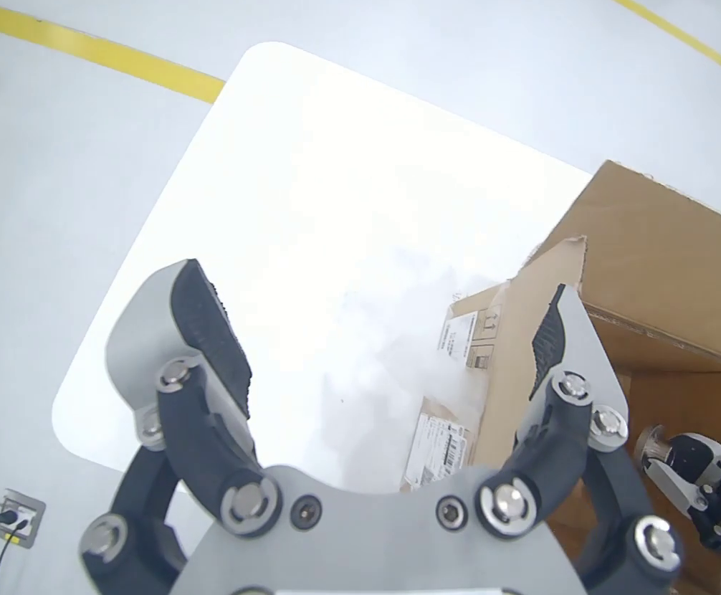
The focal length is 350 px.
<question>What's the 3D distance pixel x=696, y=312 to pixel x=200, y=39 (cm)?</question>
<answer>151.3 cm</answer>
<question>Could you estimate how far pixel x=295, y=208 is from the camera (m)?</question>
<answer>0.450 m</answer>
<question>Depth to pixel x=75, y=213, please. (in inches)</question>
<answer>38.3 in</answer>
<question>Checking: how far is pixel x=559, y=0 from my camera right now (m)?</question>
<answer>1.438 m</answer>
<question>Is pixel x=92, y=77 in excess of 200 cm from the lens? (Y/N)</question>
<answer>N</answer>
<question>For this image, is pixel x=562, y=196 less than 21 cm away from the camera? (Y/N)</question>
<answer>N</answer>
